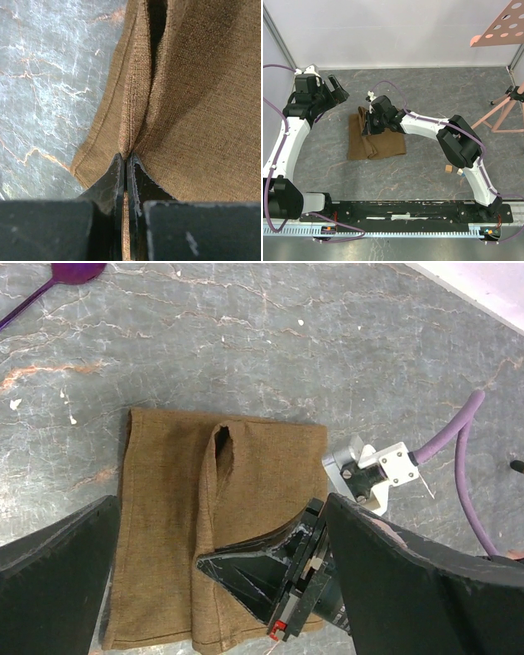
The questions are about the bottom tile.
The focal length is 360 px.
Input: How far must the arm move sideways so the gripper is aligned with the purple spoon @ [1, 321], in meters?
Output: left 0.185
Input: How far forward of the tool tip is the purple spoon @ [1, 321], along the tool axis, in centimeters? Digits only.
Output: 19.9
